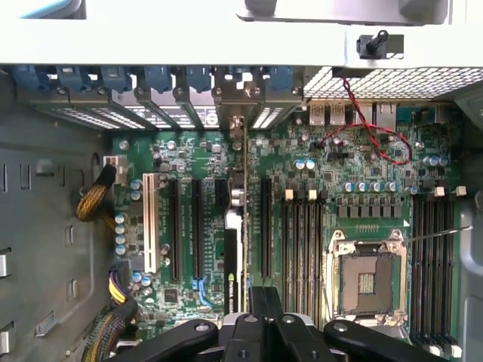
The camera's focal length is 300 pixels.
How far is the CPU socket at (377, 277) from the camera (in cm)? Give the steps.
True span: about 7.8 cm
Opposite edges: (326, 277), (406, 277)
Span in the image = 406 - 326 = 80 px
Distance = focal length * true span / span in the image = 300 * 7.8 / 80 = 29.2 cm
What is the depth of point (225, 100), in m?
0.160
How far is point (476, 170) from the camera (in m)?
0.261
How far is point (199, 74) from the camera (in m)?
0.143
